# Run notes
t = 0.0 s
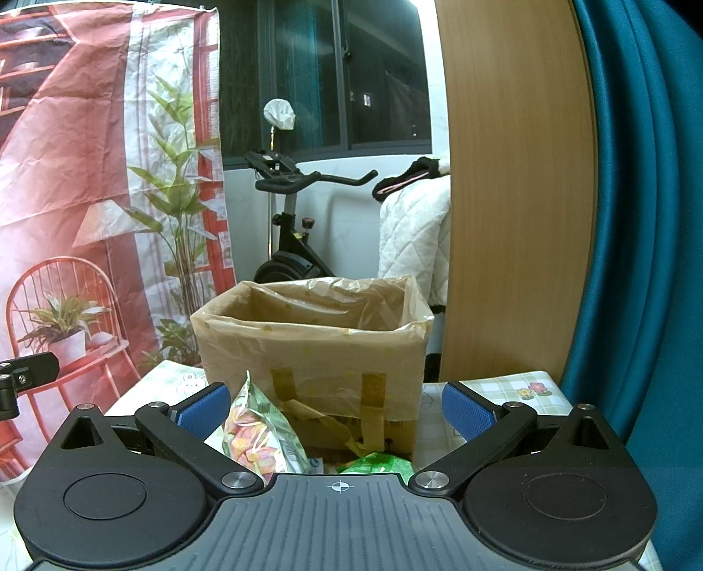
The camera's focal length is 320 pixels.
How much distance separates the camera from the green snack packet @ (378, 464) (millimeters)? Its depth is about 372 mm.
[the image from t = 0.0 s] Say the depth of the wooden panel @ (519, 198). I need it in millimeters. It's 592 mm away.
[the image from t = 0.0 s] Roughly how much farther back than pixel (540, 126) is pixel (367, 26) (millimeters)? Estimated 808 mm.
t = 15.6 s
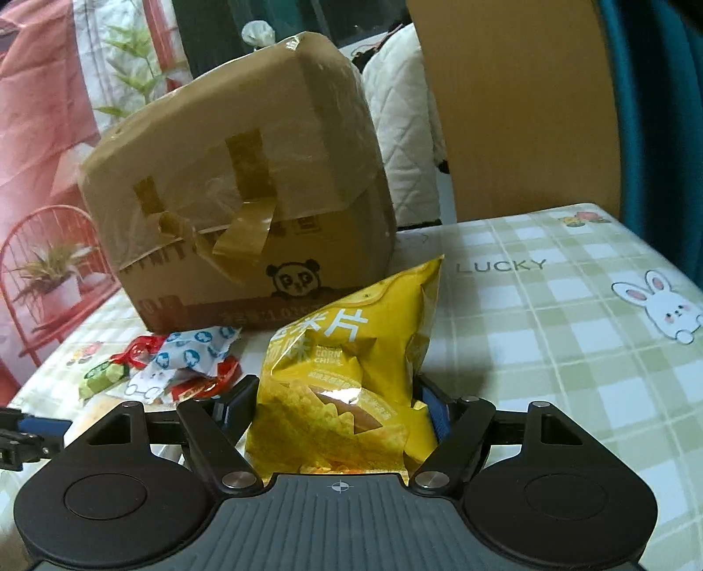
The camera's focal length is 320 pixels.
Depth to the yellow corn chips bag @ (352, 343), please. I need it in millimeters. Maybe 119 mm.
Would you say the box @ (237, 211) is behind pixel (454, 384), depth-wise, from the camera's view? yes
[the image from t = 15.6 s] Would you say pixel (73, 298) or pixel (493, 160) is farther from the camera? Pixel (73, 298) lies farther out.
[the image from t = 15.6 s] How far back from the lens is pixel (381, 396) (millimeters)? It's about 110 mm away.
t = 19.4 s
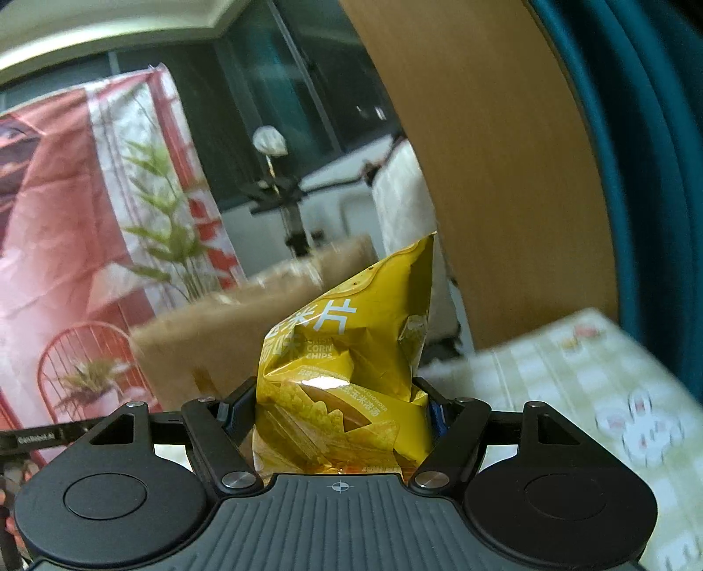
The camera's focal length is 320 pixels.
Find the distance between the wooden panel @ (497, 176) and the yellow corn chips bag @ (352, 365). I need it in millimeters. About 526 mm.
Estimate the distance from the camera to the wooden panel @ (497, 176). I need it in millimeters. 494 mm.
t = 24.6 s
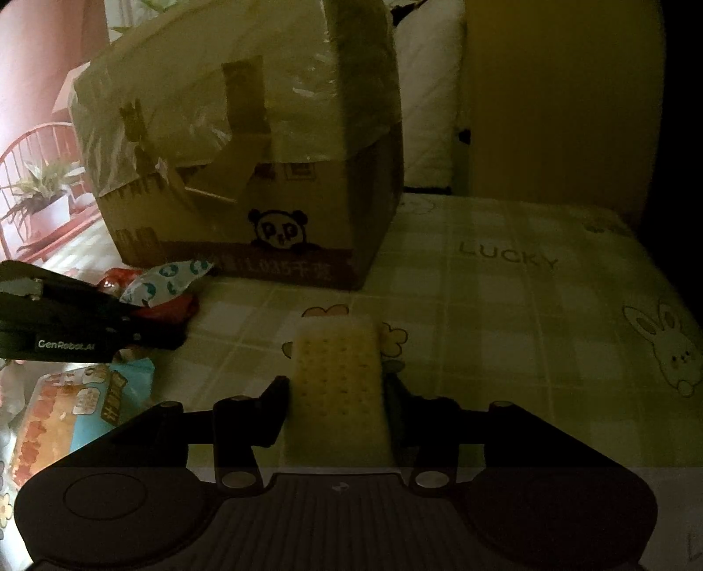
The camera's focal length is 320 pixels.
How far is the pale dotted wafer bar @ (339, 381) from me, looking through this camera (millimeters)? Roughly 135 mm from the viewpoint.
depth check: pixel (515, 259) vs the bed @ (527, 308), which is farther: Pixel (515, 259) is deeper.
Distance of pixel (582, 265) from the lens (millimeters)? 248 mm or so.
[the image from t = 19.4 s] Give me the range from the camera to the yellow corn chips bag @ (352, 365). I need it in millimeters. About 111 mm from the camera.
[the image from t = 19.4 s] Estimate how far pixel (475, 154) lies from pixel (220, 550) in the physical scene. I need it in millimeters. Estimated: 606 mm.
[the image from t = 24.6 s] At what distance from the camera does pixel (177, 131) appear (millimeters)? 202 mm, roughly.
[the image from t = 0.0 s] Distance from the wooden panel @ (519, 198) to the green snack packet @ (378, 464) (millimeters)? Straight line: 575 mm.
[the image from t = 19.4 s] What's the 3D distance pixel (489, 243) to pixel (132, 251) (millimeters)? Around 1122 mm, point to point.
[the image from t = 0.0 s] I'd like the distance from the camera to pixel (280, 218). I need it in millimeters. 1494 mm or so.
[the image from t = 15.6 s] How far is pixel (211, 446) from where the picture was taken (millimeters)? It's about 68 mm away.
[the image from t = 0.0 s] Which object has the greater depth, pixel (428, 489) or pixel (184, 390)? My answer is pixel (184, 390).
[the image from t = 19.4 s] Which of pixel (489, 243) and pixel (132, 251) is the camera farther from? The farther one is pixel (132, 251).
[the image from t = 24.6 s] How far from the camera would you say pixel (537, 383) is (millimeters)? Roughly 170 mm from the viewpoint.
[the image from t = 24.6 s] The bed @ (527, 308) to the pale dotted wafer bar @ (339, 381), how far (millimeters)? Best guess: 166 mm.
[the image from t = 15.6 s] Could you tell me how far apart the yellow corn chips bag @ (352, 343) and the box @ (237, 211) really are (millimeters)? I get 174 mm.
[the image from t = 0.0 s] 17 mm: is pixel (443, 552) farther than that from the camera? yes
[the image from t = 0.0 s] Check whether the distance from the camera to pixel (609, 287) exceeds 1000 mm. no
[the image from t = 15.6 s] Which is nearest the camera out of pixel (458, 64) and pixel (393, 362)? pixel (393, 362)
